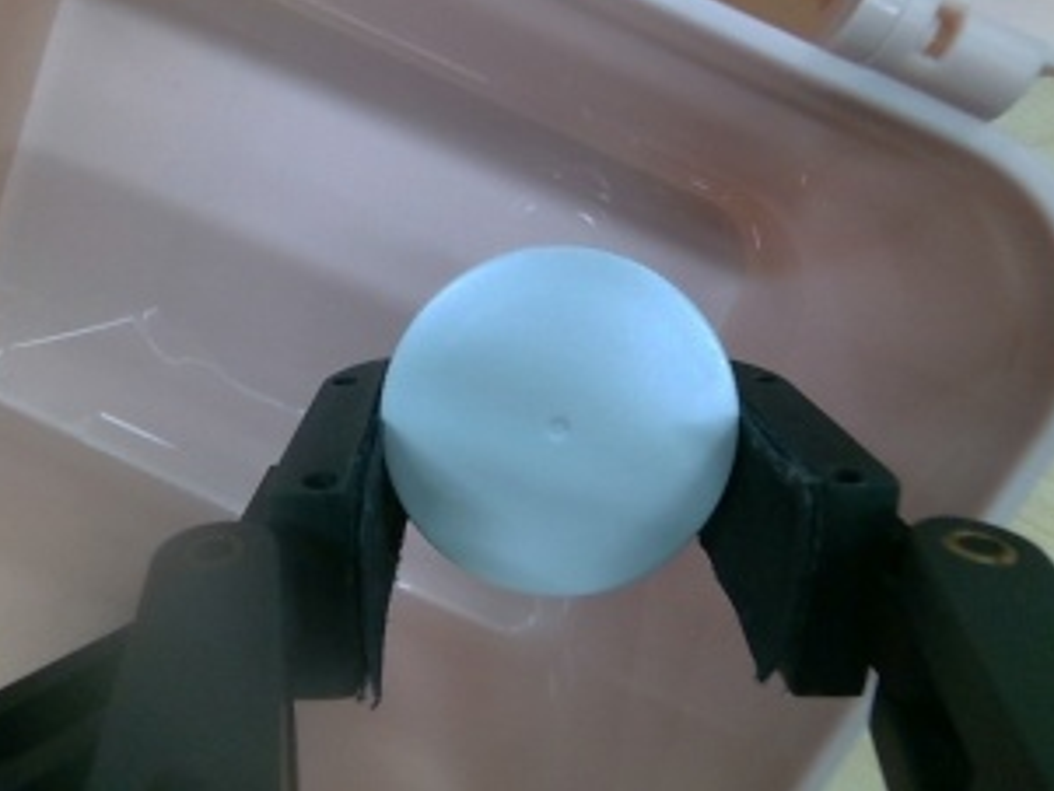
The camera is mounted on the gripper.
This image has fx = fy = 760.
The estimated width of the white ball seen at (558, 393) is 4 centimeters.
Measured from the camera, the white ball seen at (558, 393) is 8 centimeters away.
